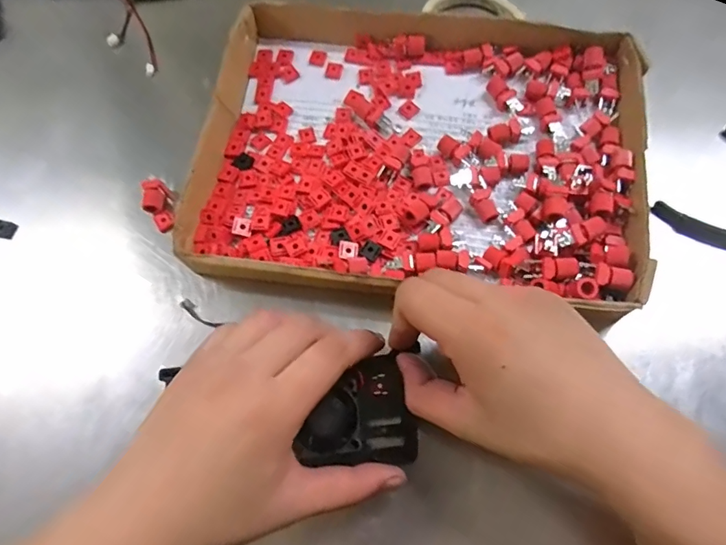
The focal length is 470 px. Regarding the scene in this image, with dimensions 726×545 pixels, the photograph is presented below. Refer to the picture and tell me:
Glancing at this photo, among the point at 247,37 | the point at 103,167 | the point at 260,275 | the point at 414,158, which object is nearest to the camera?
the point at 260,275

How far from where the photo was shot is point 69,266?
44.8 cm

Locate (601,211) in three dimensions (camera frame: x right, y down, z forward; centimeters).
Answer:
(16.4, -4.2, 31.5)

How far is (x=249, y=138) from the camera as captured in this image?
0.384 meters

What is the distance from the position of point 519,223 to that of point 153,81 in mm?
351

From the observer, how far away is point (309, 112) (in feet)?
1.285

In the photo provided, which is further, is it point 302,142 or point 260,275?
point 302,142

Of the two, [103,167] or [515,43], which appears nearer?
[515,43]

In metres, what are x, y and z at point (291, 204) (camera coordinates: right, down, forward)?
(-0.053, -0.051, 0.355)

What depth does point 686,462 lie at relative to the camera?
194mm

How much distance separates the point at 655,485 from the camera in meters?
0.195

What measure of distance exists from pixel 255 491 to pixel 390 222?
199 millimetres

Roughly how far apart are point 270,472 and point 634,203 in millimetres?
289

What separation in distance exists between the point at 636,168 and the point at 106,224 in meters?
0.455

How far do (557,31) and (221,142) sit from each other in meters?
0.279

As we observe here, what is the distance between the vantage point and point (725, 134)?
360mm

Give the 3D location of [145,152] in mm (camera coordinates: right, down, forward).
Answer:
(-208, -115, 465)

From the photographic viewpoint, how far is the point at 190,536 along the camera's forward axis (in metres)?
0.220

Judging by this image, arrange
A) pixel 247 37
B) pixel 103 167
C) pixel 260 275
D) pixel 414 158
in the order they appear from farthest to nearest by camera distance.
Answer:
pixel 103 167, pixel 247 37, pixel 414 158, pixel 260 275

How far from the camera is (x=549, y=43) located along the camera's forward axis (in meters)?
0.374

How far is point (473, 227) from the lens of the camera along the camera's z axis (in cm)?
34.7

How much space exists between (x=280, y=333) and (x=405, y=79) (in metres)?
0.247

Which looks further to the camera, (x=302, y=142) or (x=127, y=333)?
(x=127, y=333)
